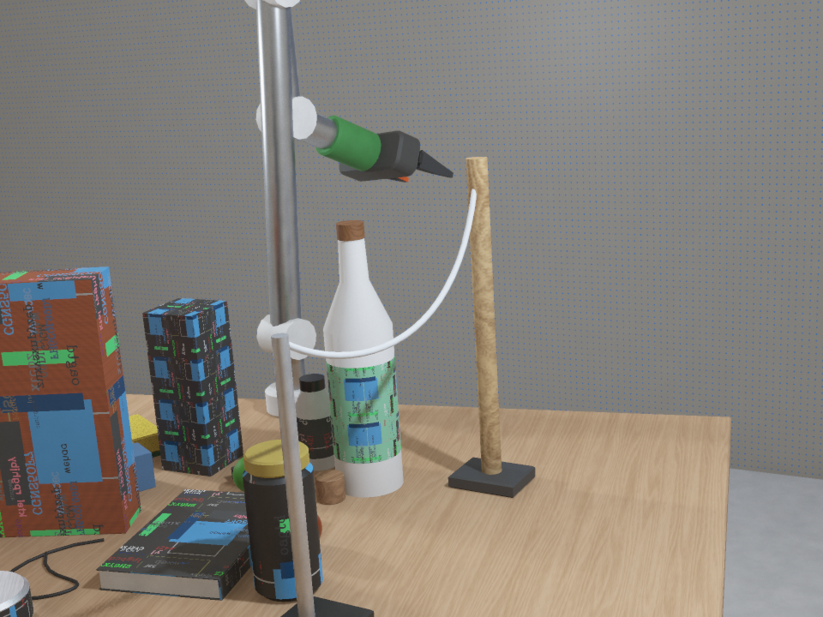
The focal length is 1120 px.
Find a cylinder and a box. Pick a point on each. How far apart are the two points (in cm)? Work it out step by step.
Cylinder: at (330, 487), depth ≈ 121.8 cm
Box: at (194, 386), depth ≈ 129.8 cm
Difference across the image ≈ 19.4 cm
Depth difference = 129.8 − 121.8 = 8.0 cm
Total distance = √(difference across the image² + depth difference²) = √(19.4² + 8.0²) = 21.0 cm
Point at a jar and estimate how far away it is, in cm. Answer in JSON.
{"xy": [275, 520], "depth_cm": 99.8}
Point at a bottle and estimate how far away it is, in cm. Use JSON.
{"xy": [363, 377], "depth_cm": 120.3}
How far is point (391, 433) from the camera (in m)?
1.233
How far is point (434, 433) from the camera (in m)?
1.415
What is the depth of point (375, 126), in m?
3.679
